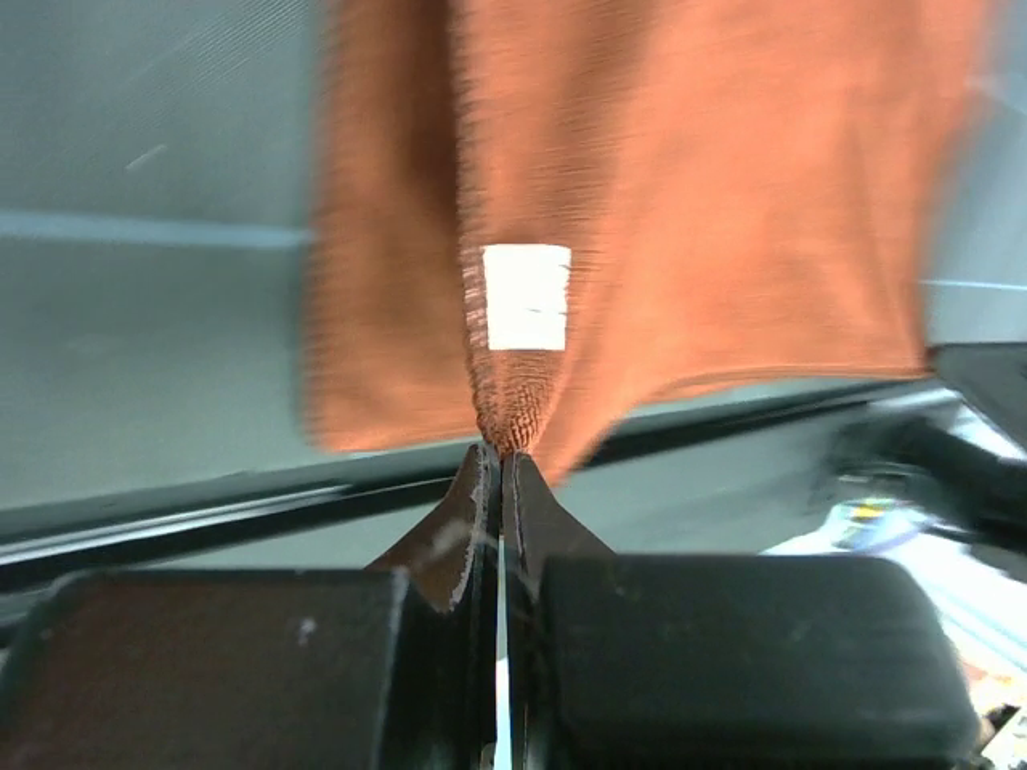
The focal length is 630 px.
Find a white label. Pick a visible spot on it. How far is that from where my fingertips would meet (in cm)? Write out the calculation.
Where the fingertips would meet: at (500, 465), depth ≈ 14.9 cm
White label: at (525, 273), depth ≈ 15.8 cm
Forward = object depth - fingertip depth = 15.8 - 14.9 = 0.9 cm
Right of the fingertips ≈ 0.6 cm
Down from the fingertips ≈ -4.7 cm
Straight-line distance = √(forward² + right² + down²) = √(0.9² + 0.6² + (-4.7)²) = 4.8 cm
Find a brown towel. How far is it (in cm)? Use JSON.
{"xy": [732, 159], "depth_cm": 23.6}
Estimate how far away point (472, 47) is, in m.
0.163
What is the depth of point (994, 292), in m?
0.463
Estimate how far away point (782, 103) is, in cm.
23.9
